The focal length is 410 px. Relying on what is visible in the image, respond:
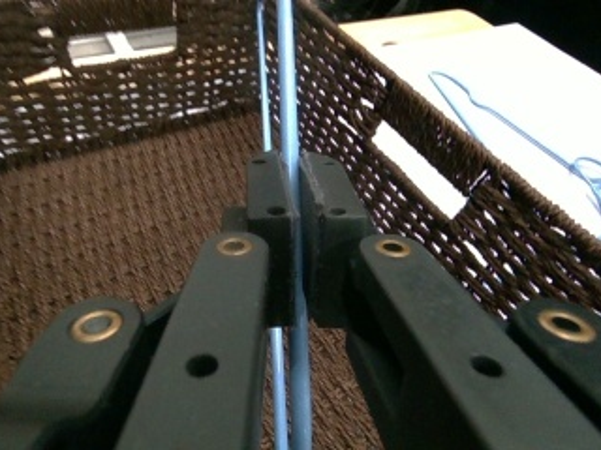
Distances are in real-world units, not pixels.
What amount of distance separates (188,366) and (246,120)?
0.342m

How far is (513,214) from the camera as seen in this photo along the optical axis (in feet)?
0.721

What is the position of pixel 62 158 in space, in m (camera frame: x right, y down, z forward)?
(-0.183, -0.051, 0.296)

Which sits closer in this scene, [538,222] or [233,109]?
[538,222]

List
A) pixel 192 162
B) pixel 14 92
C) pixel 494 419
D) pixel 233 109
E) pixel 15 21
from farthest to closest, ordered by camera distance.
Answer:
1. pixel 233 109
2. pixel 192 162
3. pixel 14 92
4. pixel 15 21
5. pixel 494 419

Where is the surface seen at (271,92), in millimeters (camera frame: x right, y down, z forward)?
(-27, -121, 369)

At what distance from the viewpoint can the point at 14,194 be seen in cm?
26.6

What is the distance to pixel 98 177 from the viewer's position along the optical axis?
0.293m

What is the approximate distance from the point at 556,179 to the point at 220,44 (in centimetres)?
35.7

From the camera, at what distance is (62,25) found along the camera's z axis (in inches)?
9.76

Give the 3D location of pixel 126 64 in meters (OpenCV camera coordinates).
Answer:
(-0.131, -0.121, 0.293)

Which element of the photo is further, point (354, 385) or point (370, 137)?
point (370, 137)

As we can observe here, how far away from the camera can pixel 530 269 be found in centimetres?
22.2

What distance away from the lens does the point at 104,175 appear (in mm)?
296

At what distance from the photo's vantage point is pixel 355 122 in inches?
11.53

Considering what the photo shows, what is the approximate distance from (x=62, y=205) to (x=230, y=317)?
10.34 inches

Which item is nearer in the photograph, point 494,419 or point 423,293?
point 494,419

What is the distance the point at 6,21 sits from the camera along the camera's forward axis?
0.228 m

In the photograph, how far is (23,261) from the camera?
0.238 meters

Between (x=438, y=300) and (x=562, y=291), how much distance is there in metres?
0.181

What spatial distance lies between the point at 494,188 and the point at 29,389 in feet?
0.739

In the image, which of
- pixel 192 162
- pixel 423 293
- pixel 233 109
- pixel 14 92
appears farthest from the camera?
pixel 233 109
